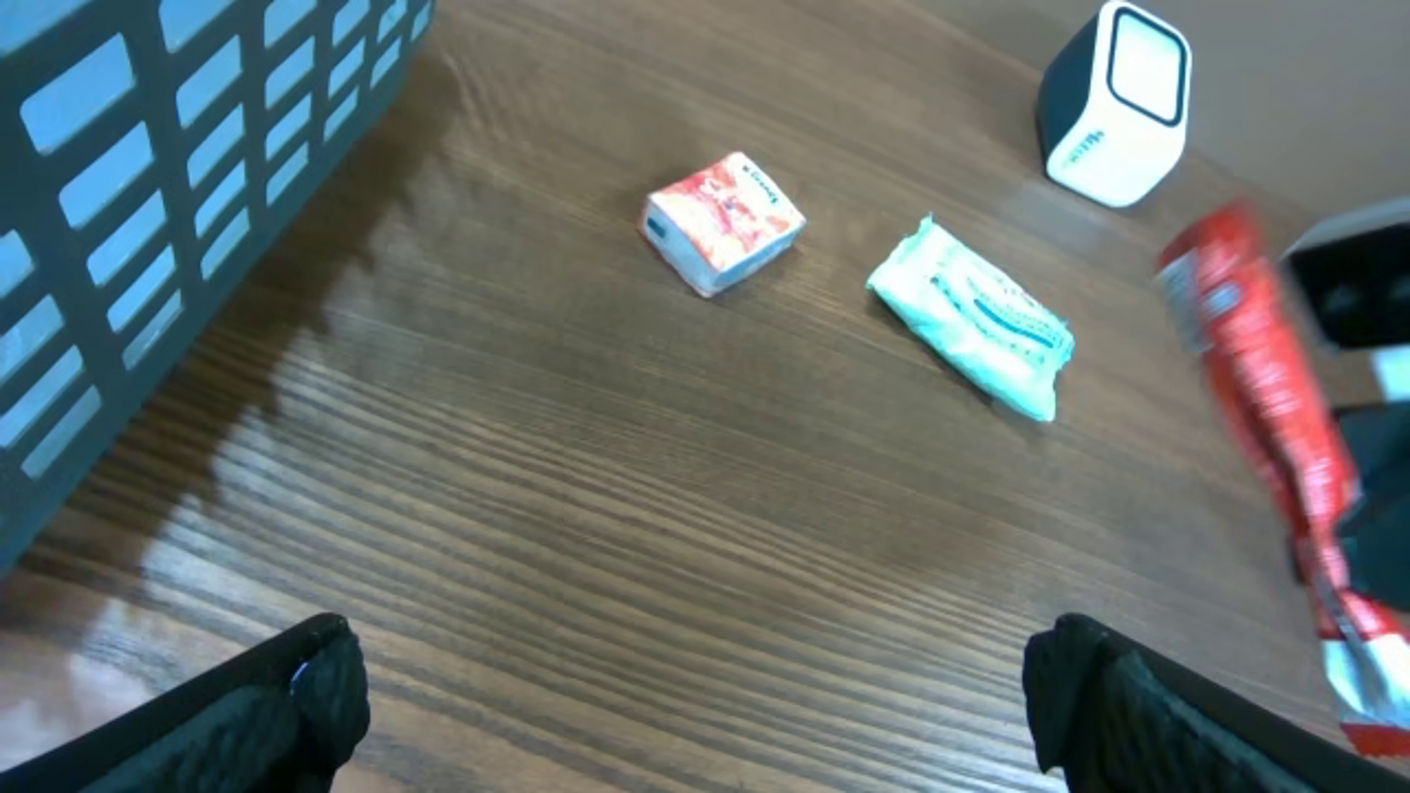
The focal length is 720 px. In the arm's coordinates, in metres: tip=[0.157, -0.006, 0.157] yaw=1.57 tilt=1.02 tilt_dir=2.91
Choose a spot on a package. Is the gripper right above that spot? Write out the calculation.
Package: at (961, 305)
Spot straight below the gripper: (512, 743)
Error right in the image ≈ 0.203 m
Error up in the image ≈ 0.220 m
Image right, in the arm's axes = (cos(yaw), sin(yaw)) = (cos(1.57), sin(1.57)) = (0.001, 1.000)
Image up, in the arm's axes = (-sin(yaw), cos(yaw)) = (-1.000, 0.001)
Move = error right × image right + error up × image up = 0.203 × (0.001, 1.000) + 0.220 × (-1.000, 0.001) = (-0.220, 0.203) m
New position = tip + move = (0.157, -0.006) + (-0.220, 0.203) = (-0.063, 0.197) m
Length of the move = √((-0.220)² + 0.203²) = 0.299 m
Lined up (within 0.02 m)? 0.299 ≥ 0.02, so no
